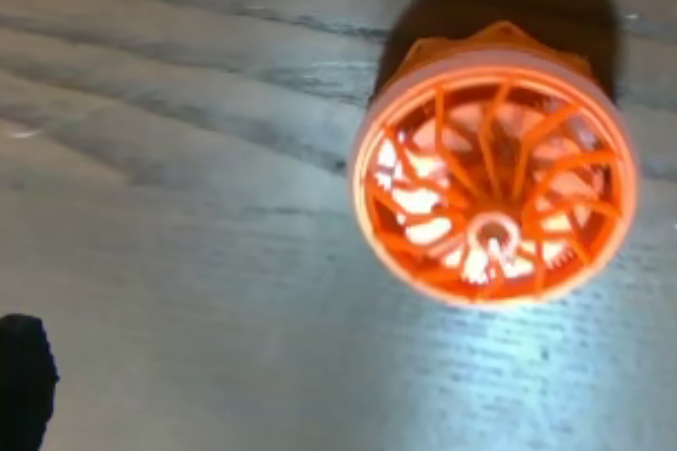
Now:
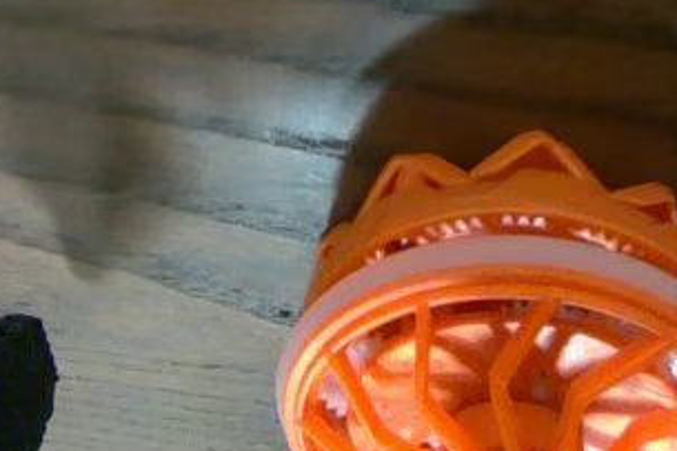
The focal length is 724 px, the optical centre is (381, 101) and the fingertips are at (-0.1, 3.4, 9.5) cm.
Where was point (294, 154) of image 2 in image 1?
[354, 41]
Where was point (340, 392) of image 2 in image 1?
[390, 155]
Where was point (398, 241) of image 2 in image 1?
[423, 65]
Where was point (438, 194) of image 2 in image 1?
[445, 47]
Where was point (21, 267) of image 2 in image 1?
[160, 135]
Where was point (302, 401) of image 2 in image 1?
[366, 165]
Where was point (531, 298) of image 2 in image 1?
[498, 81]
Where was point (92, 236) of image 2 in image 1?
[215, 107]
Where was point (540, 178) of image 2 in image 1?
[504, 36]
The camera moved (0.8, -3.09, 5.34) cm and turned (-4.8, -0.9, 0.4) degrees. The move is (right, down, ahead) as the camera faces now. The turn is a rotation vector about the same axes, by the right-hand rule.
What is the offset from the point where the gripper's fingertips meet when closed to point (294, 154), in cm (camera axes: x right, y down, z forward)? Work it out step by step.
In image 1: (354, 41)
Lens distortion: small
Without the rotation = (354, 41) rotated by (4.8, 0.9, -0.4) degrees = (365, -20)
Parallax in y = -20 - 154 = -174 px
Pixels from centre = -20 - 101 = -121 px
Depth = (focal length * move down - pixels from centre * move ahead) / parallax = (724 * (-3.09) - (-121) * 5.34) / (-174) = (-2237.16 - (-646.14)) / (-174) = -1591.02 / (-174) = 9.1 cm
Right of the camera = (x - centre x) * depth / focal length = (294 - 381) * 9.1 / 724 = -1.1 cm
Down from the camera = (y - centre y) * depth / focal length = (154 - 101) * 9.1 / 724 = 0.7 cm
From the fingertips = (right, down, depth) - fingertips = (-1.1, 0.7, 9.1) - (-0.1, 3.4, 9.5) = (-1.0, -2.7, -0.4) cm
Would closing now pinch that exact spot? no
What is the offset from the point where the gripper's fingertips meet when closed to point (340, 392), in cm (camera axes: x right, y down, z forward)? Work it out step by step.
In image 1: (390, 155)
Lens distortion: small
Without the rotation = (390, 155) rotated by (4.8, 0.9, -0.4) degrees = (402, 94)
Parallax in y = 94 - 392 = -298 px
Pixels from centre = 94 - 101 = -7 px
Depth = (focal length * move down - pixels from centre * move ahead) / parallax = (724 * (-3.09) - (-7) * 5.34) / (-298) = (-2237.16 - (-37.38)) / (-298) = -2199.78 / (-298) = 7.4 cm
Right of the camera = (x - centre x) * depth / focal length = (340 - 381) * 7.4 / 724 = -0.4 cm
Down from the camera = (y - centre y) * depth / focal length = (392 - 101) * 7.4 / 724 = 3.0 cm
From the fingertips = (right, down, depth) - fingertips = (-0.4, 3.0, 7.4) - (-0.1, 3.4, 9.5) = (-0.3, -0.4, -2.1) cm
Would closing now pinch that exact spot? maybe
